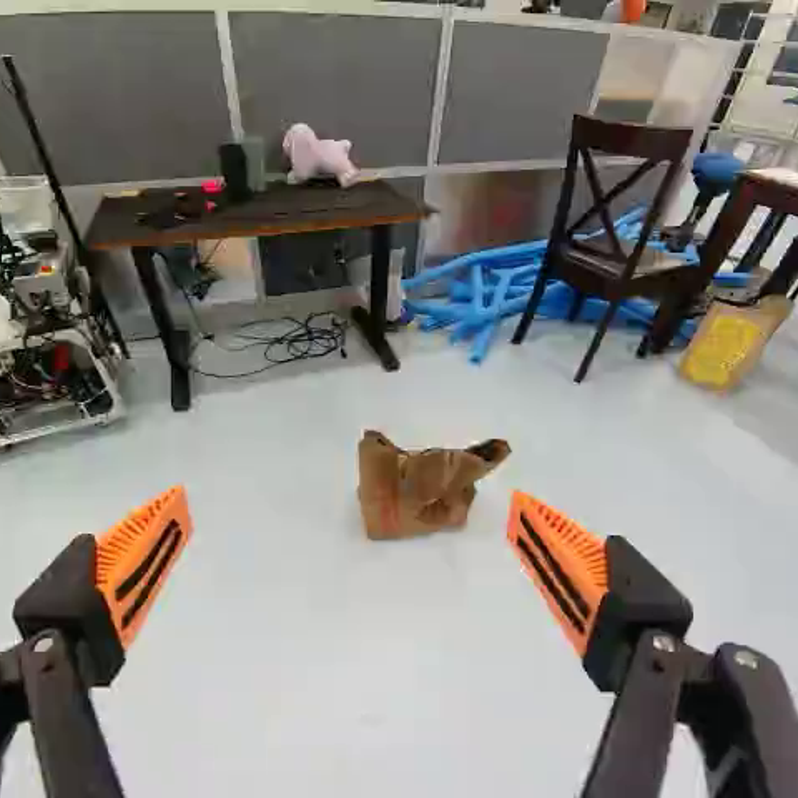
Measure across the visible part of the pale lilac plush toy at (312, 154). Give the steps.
Physical span ~ 23.7 cm
Opposite edges: (286, 153), (347, 156)
Span in pixels = sqrt((347 - 286)**2 + (156 - 153)**2) = 61 px
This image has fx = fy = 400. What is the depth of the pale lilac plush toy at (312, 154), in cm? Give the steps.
Depth = focal length * physical span / span in pixels = 400 * 23.7 / 61 = 155.4 cm
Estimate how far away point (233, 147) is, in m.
1.28
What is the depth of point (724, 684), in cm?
9.6
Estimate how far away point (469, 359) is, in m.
1.81
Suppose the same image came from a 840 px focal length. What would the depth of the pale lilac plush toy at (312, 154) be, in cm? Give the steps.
Depth = focal length * physical span / span in pixels = 840 * 23.7 / 61 = 326.4 cm
